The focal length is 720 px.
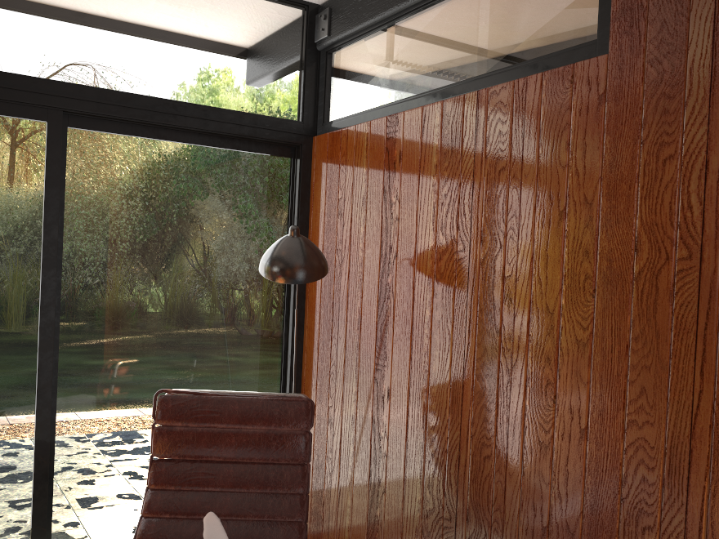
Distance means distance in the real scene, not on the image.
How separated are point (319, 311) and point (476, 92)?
1.29m

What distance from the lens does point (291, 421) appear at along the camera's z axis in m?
2.65

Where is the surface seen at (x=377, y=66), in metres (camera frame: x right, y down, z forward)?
(0.07, -0.83, 2.99)

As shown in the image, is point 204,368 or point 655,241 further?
point 204,368

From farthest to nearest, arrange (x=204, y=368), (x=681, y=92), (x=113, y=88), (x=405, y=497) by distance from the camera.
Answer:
(x=204, y=368)
(x=113, y=88)
(x=405, y=497)
(x=681, y=92)

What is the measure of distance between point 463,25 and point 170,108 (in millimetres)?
1266

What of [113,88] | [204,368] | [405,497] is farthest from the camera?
[204,368]

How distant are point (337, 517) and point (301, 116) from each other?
179 cm

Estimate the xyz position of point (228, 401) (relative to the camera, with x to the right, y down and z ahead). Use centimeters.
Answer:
(-48, 49, 266)

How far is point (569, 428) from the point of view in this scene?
1.98m

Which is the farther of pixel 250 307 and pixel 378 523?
pixel 250 307

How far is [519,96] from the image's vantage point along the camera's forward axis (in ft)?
7.27

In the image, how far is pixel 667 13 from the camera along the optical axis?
1780mm

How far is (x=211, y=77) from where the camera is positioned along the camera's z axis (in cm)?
314

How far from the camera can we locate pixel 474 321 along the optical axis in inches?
92.4

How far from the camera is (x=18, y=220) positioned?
2.76 metres

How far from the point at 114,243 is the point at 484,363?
162 centimetres

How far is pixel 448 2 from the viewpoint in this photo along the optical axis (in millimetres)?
2595

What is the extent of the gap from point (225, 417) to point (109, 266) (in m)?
0.84

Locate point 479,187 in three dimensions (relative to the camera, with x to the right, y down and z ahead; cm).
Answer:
(39, -27, 236)

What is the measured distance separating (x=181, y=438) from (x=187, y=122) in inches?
51.6

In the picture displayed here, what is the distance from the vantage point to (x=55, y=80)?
2.80m
